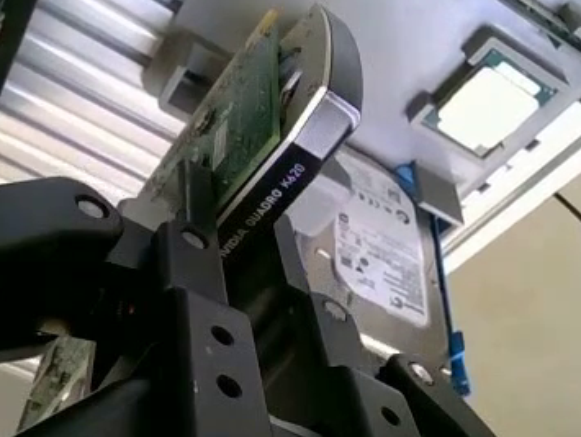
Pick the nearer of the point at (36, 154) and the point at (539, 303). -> the point at (36, 154)
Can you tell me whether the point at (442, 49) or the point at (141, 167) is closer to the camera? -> the point at (442, 49)
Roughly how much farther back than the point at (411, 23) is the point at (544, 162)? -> ~7.2 centimetres
